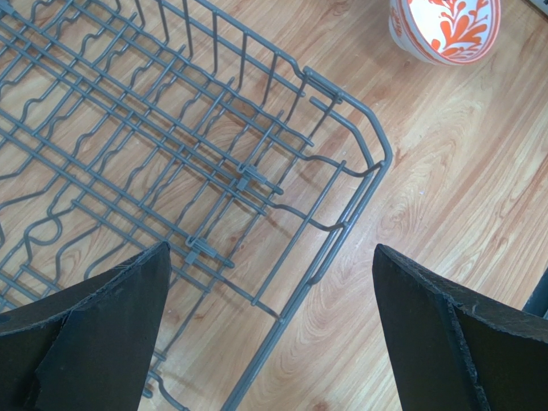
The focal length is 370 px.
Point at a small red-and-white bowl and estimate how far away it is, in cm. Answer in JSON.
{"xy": [444, 30], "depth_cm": 36.0}
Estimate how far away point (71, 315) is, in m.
0.077
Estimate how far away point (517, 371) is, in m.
0.063
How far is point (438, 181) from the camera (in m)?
0.398
